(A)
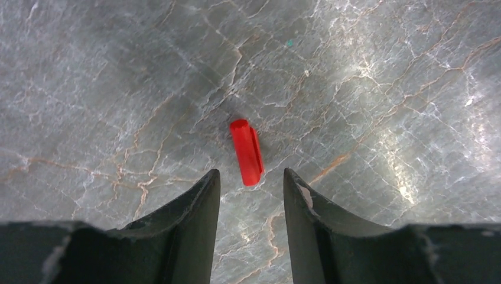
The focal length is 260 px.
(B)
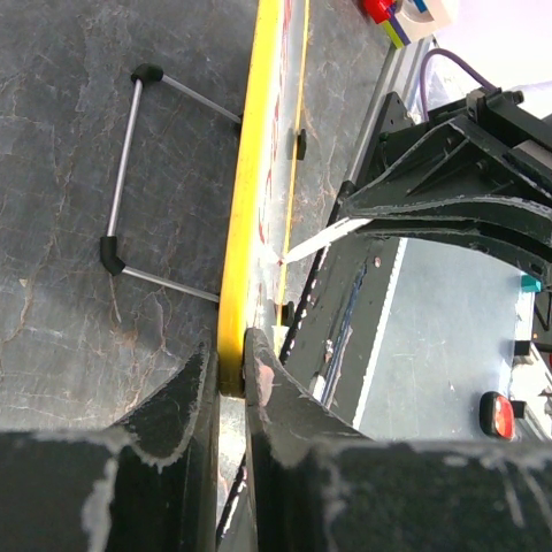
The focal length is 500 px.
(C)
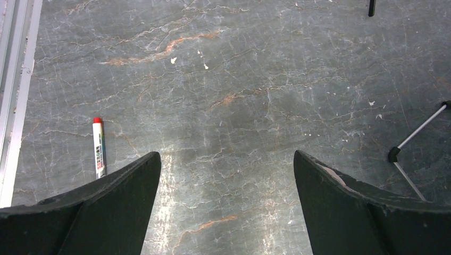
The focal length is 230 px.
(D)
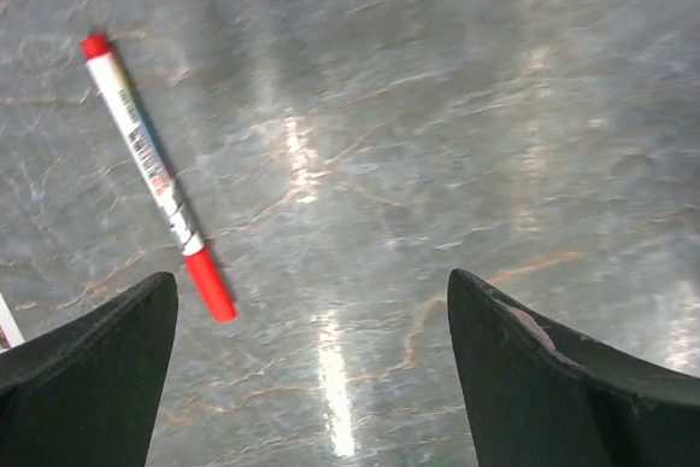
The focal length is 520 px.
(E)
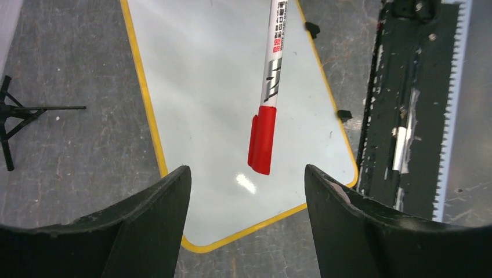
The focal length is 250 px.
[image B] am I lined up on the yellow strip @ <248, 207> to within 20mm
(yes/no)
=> No.
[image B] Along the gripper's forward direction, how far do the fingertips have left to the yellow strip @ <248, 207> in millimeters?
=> 12mm.
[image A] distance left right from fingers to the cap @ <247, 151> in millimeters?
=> Left: 2mm.
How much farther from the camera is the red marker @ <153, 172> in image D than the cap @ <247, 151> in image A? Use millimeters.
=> 69mm.
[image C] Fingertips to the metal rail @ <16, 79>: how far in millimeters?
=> 332mm.
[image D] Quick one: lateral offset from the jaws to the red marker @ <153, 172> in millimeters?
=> Left: 66mm.
